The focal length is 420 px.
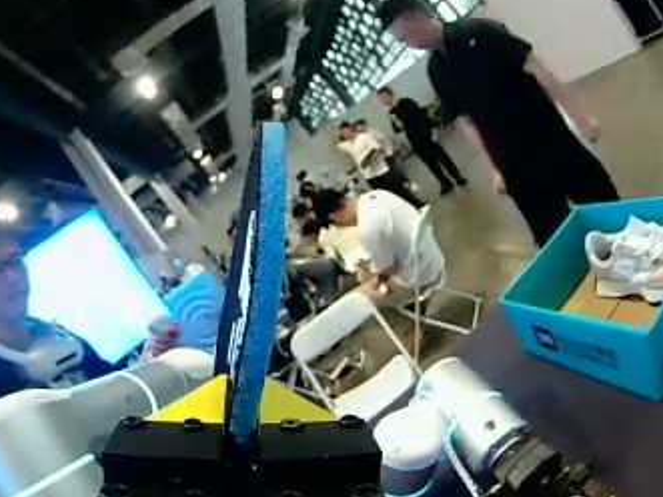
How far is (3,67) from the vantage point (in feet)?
12.423

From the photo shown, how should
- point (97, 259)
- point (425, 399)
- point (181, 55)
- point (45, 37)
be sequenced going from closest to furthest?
1. point (425, 399)
2. point (97, 259)
3. point (45, 37)
4. point (181, 55)

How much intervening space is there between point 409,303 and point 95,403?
225.3 centimetres

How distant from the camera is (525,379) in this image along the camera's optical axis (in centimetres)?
72.8

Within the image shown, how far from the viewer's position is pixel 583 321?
0.541 metres

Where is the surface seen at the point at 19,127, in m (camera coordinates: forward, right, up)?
(4.737, -4.500, 1.767)

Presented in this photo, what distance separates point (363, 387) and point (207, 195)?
627.3cm

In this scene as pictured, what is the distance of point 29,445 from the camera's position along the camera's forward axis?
27.3cm

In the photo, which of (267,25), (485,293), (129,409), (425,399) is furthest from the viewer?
(267,25)

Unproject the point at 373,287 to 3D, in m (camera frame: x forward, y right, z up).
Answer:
(2.455, 0.249, -0.227)

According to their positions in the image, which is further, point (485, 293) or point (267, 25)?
point (267, 25)

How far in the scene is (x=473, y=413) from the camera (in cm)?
52.3

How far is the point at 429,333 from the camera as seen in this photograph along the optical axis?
2.732 m

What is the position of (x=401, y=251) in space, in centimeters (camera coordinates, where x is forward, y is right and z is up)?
(229.3, 38.6, -1.9)

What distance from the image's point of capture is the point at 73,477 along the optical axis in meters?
0.286

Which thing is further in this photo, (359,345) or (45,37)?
(45,37)

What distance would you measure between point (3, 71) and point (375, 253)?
518.3cm

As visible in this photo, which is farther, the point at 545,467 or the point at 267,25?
the point at 267,25

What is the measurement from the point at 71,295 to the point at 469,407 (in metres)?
1.705

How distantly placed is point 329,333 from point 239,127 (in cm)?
674.0

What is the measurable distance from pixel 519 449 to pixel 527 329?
0.313 m

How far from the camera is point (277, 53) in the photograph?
780.7 centimetres

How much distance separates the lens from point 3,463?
250 millimetres
